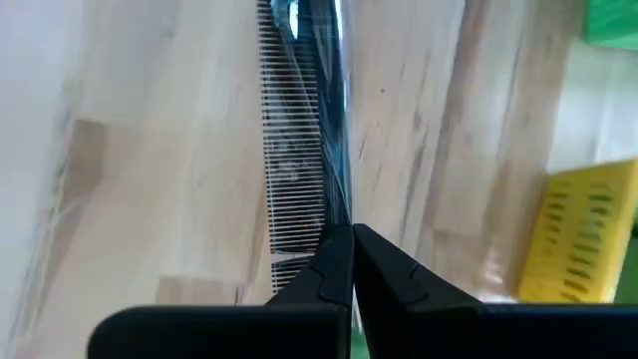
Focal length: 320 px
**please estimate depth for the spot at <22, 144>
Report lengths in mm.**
approximately 118 mm

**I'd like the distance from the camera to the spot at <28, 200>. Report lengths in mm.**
approximately 120 mm

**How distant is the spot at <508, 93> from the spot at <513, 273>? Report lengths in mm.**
approximately 112 mm

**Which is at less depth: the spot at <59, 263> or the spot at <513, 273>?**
the spot at <59, 263>

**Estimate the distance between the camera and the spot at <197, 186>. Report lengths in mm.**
approximately 139 mm

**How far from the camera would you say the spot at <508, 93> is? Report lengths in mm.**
approximately 195 mm

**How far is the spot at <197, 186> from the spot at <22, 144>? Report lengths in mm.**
approximately 63 mm

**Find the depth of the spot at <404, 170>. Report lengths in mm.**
approximately 173 mm

